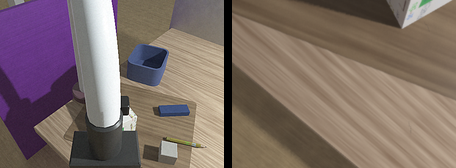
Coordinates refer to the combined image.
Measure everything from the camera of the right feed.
Question: distance from camera to the spot at column 253, row 111, in inches? Answer in JSON.
Answer: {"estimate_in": 36.2}

Question: For this image, determine the depth of the spot at column 315, row 165. Measure in inches. Answer in JSON.
Answer: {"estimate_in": 34.7}

Question: Tell me the distance between the spot at column 315, row 165 and the spot at column 306, row 143. Measure in inches. Answer in JSON.
Answer: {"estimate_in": 3.8}

Question: Please tell me the depth of the spot at column 318, row 105 as seen from the camera. Measure in inches. Answer in JSON.
Answer: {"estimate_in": 7.1}

Question: i need the depth for the spot at column 402, row 104
Measure in inches. Answer in JSON.
Answer: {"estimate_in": 6.5}

Question: Report the depth value at the spot at column 327, row 59. Measure in inches. Answer in JSON.
Answer: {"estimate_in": 7.0}

